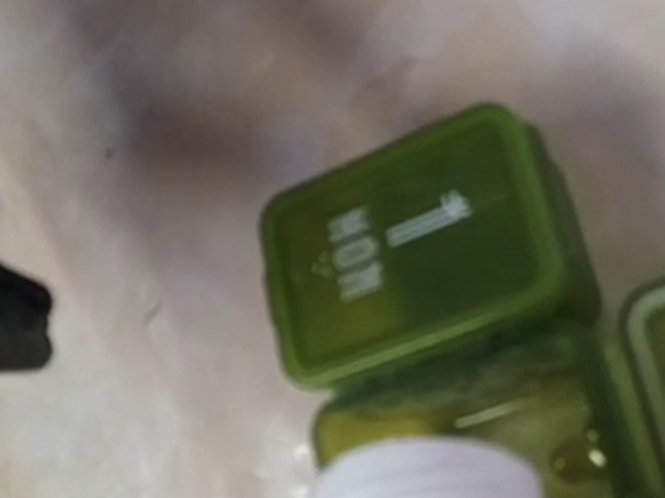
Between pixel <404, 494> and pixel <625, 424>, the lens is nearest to pixel <404, 494>.
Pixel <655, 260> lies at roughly 136 mm from the camera.
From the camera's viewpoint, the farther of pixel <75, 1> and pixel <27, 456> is pixel <75, 1>.
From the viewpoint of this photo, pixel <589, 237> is 143 mm away.
